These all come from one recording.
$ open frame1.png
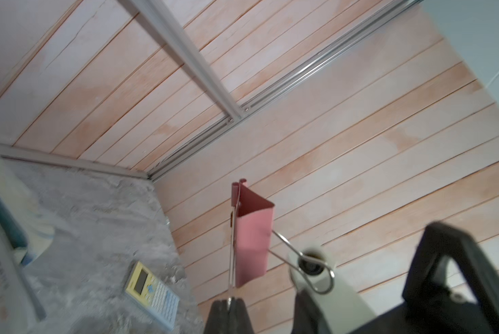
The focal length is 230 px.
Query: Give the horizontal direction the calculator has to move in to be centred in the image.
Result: right
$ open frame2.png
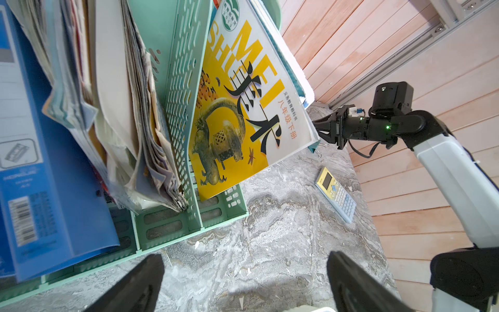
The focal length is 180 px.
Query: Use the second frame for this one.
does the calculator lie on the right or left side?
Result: right
